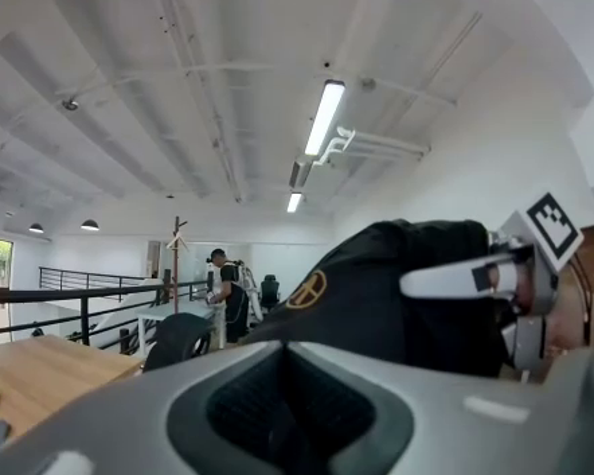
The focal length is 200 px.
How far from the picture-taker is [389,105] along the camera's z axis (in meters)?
2.291

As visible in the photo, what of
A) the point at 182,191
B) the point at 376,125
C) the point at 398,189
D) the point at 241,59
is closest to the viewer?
the point at 241,59

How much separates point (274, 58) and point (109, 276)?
24.079 ft

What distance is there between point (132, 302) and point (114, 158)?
3.080 metres

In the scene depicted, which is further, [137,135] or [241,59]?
[137,135]

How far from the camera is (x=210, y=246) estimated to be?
585.1cm

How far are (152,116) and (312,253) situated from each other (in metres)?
5.074

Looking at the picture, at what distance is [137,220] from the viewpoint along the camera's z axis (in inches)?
209.31

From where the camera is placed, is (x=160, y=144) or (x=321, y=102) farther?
(x=160, y=144)

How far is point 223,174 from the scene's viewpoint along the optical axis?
14.996 feet

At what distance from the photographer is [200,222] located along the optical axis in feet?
18.630

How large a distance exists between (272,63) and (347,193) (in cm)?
362.7

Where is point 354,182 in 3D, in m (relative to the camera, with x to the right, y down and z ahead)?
(1.253, -1.202, 4.318)

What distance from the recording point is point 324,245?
611.5 cm

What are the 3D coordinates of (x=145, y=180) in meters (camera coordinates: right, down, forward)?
(-3.973, -1.533, 4.455)

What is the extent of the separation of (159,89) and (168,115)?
0.546 m

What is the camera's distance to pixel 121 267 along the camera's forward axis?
5.104m

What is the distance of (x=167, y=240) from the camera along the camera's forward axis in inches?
214.61

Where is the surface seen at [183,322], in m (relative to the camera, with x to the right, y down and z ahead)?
(-0.416, 0.315, 0.648)

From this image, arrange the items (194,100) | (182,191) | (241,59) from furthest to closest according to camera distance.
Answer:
1. (182,191)
2. (194,100)
3. (241,59)

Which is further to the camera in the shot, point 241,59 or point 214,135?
point 214,135

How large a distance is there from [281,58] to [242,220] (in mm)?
4539

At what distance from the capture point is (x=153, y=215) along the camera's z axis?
5433mm
